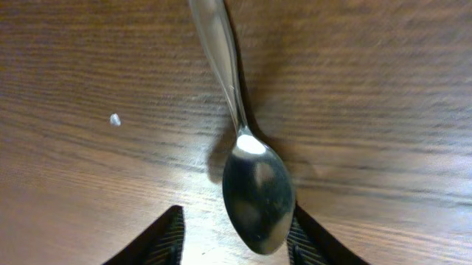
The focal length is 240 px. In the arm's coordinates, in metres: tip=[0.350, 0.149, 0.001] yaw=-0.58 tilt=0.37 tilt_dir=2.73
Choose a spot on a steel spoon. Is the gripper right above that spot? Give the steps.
Steel spoon: pixel (258, 187)
Where the gripper would land: (234, 217)
Offset right in the image ≈ 0.009 m
Offset up in the image ≈ 0.018 m
Image right, in the arm's axes = (cos(yaw), sin(yaw)) = (cos(-0.58), sin(-0.58)) = (0.836, -0.548)
Image up, in the arm's axes = (-sin(yaw), cos(yaw)) = (0.548, 0.836)
Move = offset right × image right + offset up × image up = 0.009 × (0.836, -0.548) + 0.018 × (0.548, 0.836) = (0.017, 0.010) m
Target = tip + move = (0.350, 0.149) + (0.017, 0.010) = (0.367, 0.159) m
Distance to move = √(0.017² + 0.010²) = 0.01972 m
Lined up (within 0.02 m)? 0.01972 < 0.02, so yes
